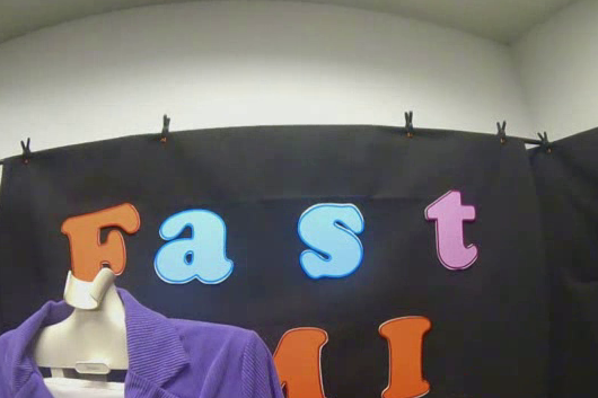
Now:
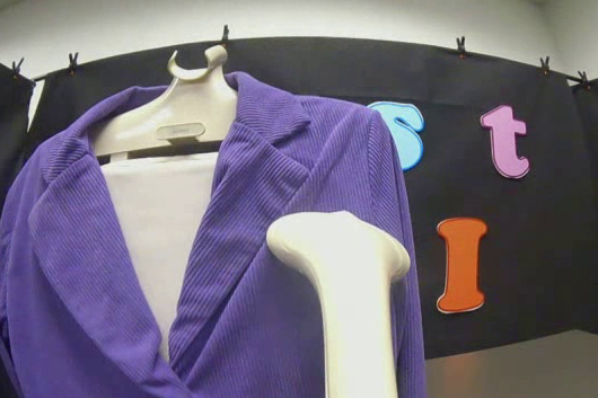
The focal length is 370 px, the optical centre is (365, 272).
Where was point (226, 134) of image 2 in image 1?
[127, 370]
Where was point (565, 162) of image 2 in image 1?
[516, 244]
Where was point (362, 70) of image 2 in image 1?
[303, 165]
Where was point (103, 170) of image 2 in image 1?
[49, 387]
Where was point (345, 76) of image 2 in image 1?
[285, 173]
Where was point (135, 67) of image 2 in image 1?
[88, 154]
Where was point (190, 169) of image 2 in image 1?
[109, 396]
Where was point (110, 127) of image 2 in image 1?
[42, 340]
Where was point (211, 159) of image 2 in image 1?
[121, 392]
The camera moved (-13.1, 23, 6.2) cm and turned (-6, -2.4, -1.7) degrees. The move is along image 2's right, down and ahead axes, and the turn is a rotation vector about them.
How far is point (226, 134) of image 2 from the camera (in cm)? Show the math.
Same point in image 1: (127, 370)
Lens distortion: too large to triangulate
Depth ~ 30.4 cm
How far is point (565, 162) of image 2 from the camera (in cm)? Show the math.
Same point in image 1: (516, 244)
Lens distortion: too large to triangulate
Depth ~ 119.4 cm
